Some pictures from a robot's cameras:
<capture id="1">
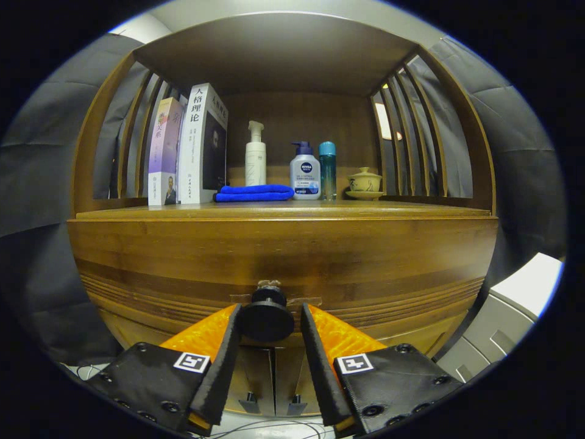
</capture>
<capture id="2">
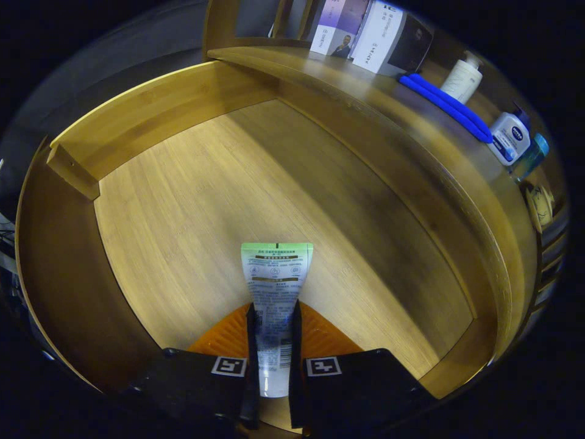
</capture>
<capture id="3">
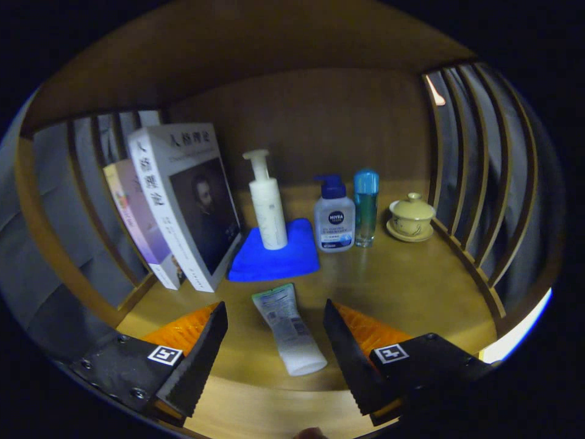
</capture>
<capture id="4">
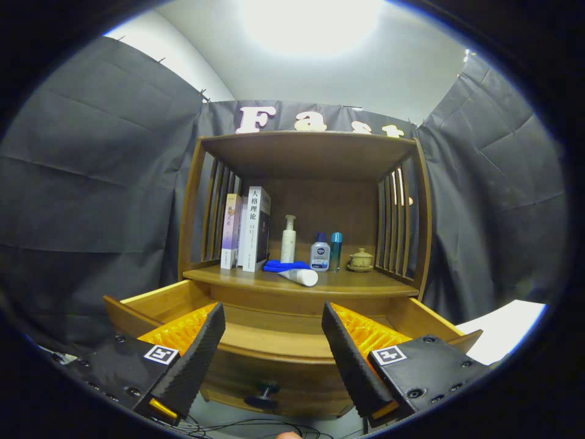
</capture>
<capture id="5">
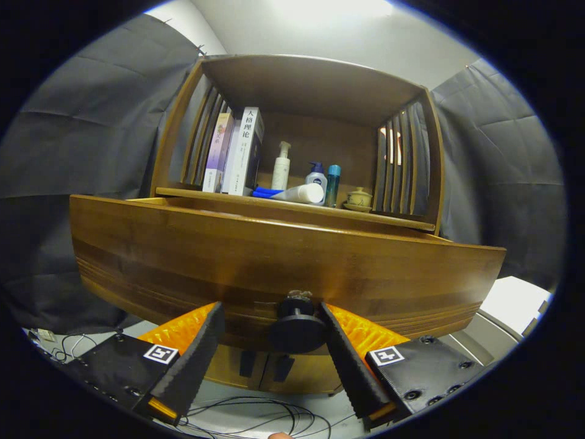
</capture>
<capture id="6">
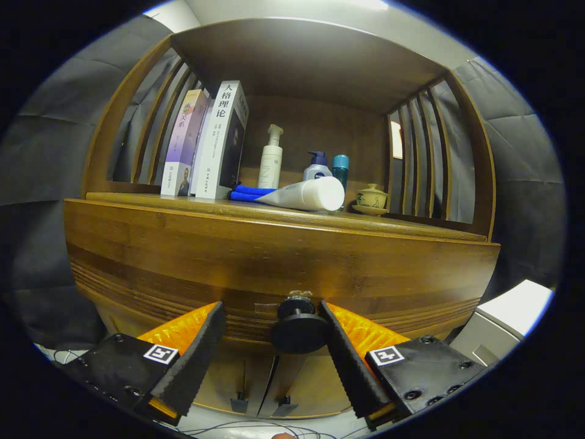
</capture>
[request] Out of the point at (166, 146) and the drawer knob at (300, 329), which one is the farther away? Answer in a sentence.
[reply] The more distant is the point at (166, 146).
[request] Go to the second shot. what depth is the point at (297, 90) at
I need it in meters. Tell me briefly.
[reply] 0.209m from the camera.
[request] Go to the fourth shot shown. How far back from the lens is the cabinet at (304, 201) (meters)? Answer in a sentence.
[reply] That's 0.764m.
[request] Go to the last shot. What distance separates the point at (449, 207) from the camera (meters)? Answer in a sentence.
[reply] The camera is 0.278m from the point at (449, 207).
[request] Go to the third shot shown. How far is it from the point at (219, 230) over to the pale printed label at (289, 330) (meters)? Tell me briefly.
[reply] Straight line: 0.204m.
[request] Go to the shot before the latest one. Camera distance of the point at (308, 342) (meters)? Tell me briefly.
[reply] Maybe 0.110m.
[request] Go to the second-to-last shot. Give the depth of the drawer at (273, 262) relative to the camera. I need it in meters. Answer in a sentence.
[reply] I'd estimate 0.129m.
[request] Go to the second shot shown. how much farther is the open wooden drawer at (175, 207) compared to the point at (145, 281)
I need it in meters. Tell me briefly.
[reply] Roughly 0.031m farther from the camera.
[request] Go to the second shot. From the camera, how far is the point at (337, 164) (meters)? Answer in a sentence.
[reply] The camera is 0.210m from the point at (337, 164).
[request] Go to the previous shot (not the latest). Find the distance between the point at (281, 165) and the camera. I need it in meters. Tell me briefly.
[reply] 0.551m, roughly.
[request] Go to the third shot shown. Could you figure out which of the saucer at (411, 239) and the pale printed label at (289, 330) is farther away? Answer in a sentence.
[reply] I think the saucer.
